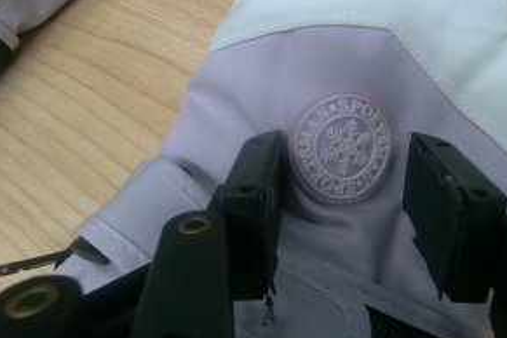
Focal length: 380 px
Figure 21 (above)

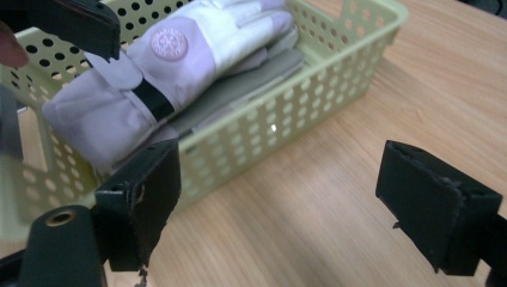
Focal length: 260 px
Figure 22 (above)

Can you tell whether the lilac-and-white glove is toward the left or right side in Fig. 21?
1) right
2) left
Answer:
1)
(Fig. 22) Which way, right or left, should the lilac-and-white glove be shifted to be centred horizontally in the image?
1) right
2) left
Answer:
1)
